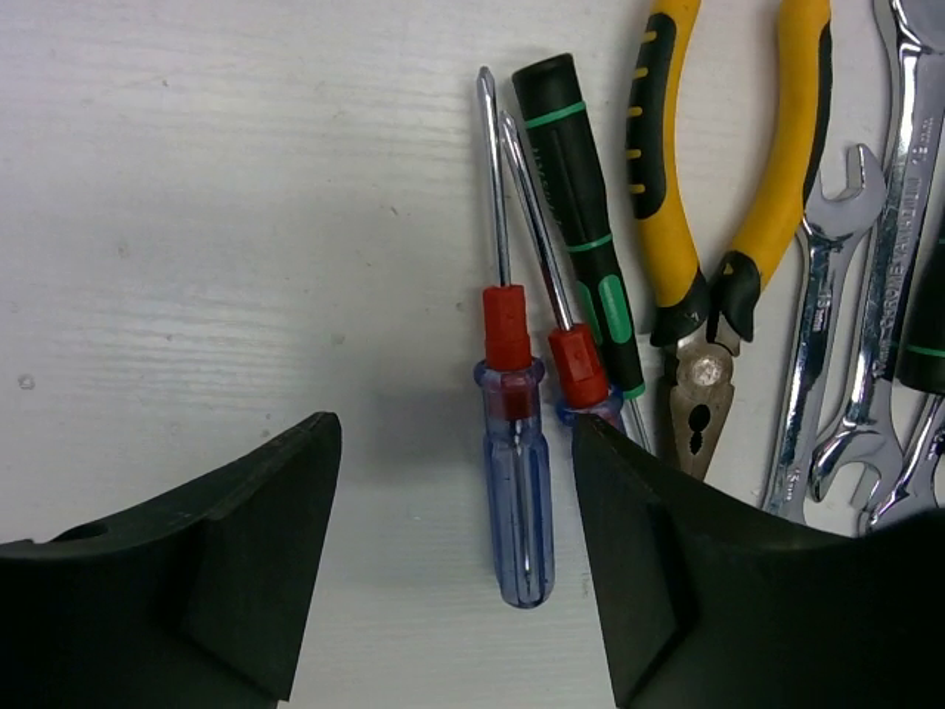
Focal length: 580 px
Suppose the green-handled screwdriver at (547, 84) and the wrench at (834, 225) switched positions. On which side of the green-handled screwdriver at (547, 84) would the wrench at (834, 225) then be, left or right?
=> left
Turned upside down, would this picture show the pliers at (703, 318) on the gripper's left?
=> yes
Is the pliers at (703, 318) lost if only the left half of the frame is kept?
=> yes
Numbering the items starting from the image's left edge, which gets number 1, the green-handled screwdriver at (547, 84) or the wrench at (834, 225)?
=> the green-handled screwdriver
